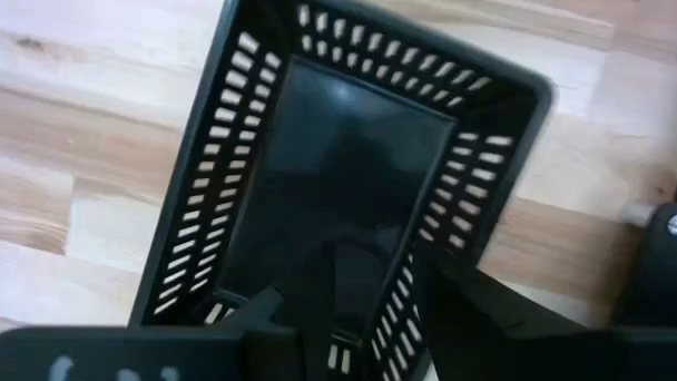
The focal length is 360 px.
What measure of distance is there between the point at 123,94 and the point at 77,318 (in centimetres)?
12.4

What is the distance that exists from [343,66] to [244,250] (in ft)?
0.333

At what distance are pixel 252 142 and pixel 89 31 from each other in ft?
0.315

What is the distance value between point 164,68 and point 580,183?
211 millimetres

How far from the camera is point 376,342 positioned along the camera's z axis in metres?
0.176

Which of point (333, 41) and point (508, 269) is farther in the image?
point (508, 269)

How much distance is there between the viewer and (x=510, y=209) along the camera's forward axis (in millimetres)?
180

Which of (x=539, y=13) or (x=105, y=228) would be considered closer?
(x=539, y=13)

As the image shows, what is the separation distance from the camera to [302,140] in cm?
17.5

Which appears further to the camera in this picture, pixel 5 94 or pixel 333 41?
pixel 5 94

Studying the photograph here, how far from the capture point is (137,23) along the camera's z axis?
172 mm

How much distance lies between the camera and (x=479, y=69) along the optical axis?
0.120m

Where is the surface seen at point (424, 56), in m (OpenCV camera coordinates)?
(0.030, -0.046, 0.126)

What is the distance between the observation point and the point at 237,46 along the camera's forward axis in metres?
0.123

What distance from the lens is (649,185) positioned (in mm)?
176

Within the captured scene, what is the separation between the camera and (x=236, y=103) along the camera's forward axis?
0.139 m

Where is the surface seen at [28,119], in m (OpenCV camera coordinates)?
(-0.154, -0.035, 0.180)
